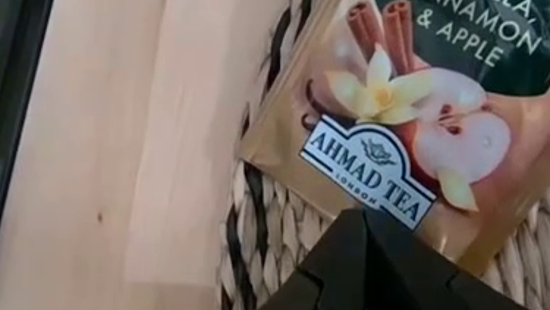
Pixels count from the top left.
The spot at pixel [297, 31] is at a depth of 129 mm.
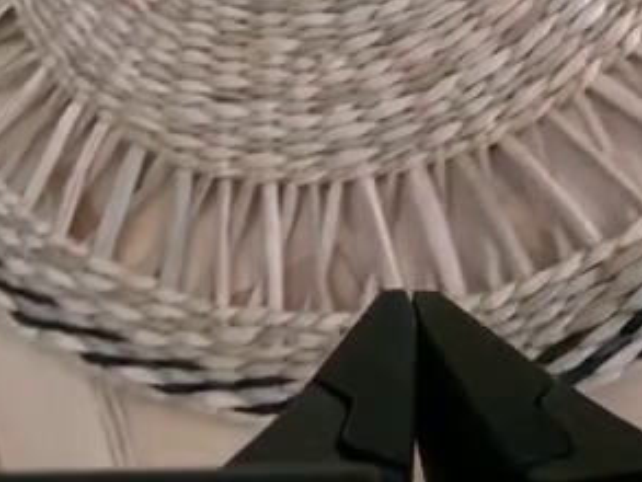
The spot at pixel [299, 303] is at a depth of 193 mm.
